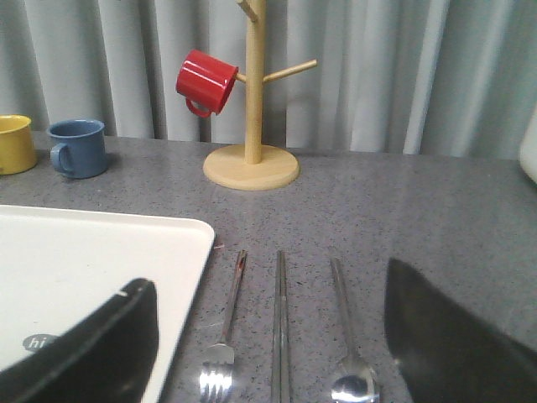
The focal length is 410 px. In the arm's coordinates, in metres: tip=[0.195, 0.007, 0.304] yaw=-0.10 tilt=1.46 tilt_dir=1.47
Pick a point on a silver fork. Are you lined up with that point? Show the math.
Silver fork: at (219, 358)
Where the gripper would land if it went straight down: below the image
Gap right in the image ≈ -0.045 m
Gap up in the image ≈ 0.139 m
Image right, in the arm's axes = (cos(yaw), sin(yaw)) = (cos(-0.10), sin(-0.10)) = (0.995, -0.100)
Image up, in the arm's axes = (-sin(yaw), cos(yaw)) = (0.100, 0.995)
Move = gap right · image right + gap up · image up = -0.045 · (0.995, -0.100) + 0.139 · (0.100, 0.995) = (-0.031, 0.143) m
Target = tip + move = (0.195, 0.007) + (-0.031, 0.143) = (0.164, 0.150) m
Distance to move = √((-0.031)² + 0.143²) = 0.146 m
Lined up (within 0.02 m)? 0.146 ≥ 0.02, so no
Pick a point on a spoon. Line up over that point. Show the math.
Spoon: at (355, 385)
Where the gripper would land if it went straight down: below the image
Gap right in the image ≈ 0.059 m
Gap up in the image ≈ 0.124 m
Image right, in the arm's axes = (cos(yaw), sin(yaw)) = (cos(-0.10), sin(-0.10)) = (0.995, -0.100)
Image up, in the arm's axes = (-sin(yaw), cos(yaw)) = (0.100, 0.995)
Move = gap right · image right + gap up · image up = 0.059 · (0.995, -0.100) + 0.124 · (0.100, 0.995) = (0.071, 0.117) m
Target = tip + move = (0.195, 0.007) + (0.071, 0.117) = (0.266, 0.124) m
Distance to move = √(0.071² + 0.117²) = 0.137 m
Lined up before moving (within 0.02 m)? 0.137 ≥ 0.02, so no
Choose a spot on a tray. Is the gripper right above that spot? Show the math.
Tray: at (65, 259)
Where the gripper would land if it went straight down: below the image
Gap right in the image ≈ -0.216 m
Gap up in the image ≈ 0.260 m
Image right, in the arm's axes = (cos(yaw), sin(yaw)) = (cos(-0.10), sin(-0.10)) = (0.995, -0.100)
Image up, in the arm's axes = (-sin(yaw), cos(yaw)) = (0.100, 0.995)
Move = gap right · image right + gap up · image up = -0.216 · (0.995, -0.100) + 0.260 · (0.100, 0.995) = (-0.189, 0.280) m
Target = tip + move = (0.195, 0.007) + (-0.189, 0.280) = (0.006, 0.287) m
Distance to move = √((-0.189)² + 0.280²) = 0.338 m
Lined up (within 0.02 m)? 0.338 ≥ 0.02, so no
